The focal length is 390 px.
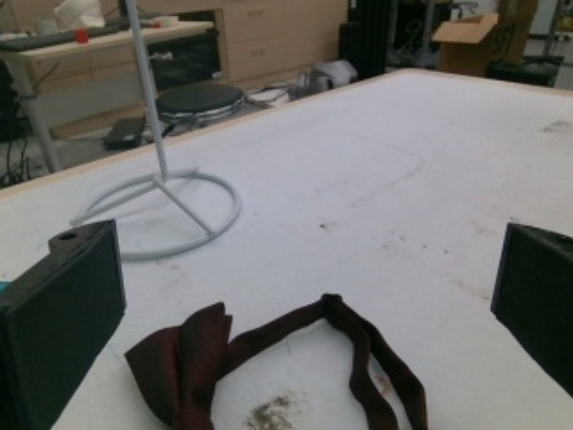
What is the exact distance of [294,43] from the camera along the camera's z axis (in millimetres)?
3362

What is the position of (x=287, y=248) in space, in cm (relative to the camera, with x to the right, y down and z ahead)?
(0.0, 2.4, 28.4)

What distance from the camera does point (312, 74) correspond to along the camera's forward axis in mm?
2699

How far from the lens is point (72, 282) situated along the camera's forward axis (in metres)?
0.070

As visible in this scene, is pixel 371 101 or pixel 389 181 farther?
pixel 371 101

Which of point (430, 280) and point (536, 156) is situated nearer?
point (430, 280)

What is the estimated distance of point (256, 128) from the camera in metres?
0.502

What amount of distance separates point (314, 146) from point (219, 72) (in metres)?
2.949

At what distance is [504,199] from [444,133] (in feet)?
0.523

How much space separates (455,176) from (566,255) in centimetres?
31.9

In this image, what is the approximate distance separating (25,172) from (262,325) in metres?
2.211

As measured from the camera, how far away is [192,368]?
174mm

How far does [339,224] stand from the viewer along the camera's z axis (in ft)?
1.010

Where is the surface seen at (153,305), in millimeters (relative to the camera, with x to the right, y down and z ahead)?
(-83, 56, 236)

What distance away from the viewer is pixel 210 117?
127.4cm

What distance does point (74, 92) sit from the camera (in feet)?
5.339

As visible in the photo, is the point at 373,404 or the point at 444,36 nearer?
the point at 373,404

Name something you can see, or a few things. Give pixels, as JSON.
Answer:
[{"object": "bow tie", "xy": [276, 328]}]
